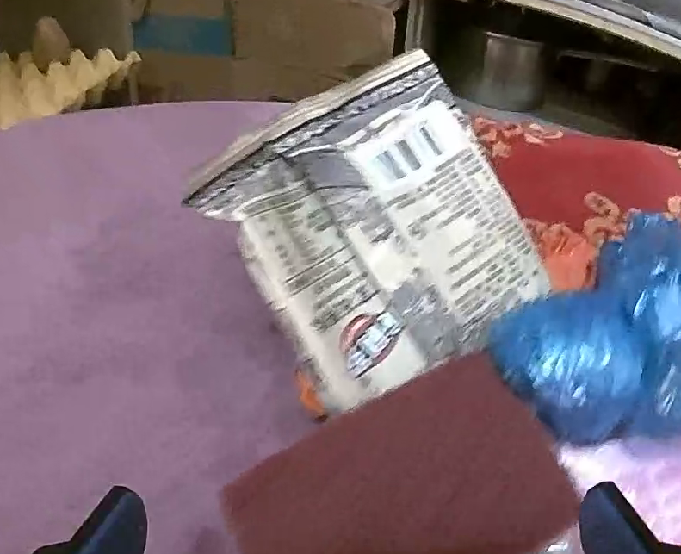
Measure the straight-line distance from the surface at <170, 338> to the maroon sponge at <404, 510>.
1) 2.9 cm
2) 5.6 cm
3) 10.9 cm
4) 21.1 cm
3)
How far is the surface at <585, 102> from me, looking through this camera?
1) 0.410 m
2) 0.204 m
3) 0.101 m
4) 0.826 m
4)
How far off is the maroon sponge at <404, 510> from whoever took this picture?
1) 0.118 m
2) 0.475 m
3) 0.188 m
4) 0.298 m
1)
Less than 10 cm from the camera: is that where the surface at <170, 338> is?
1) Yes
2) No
2)
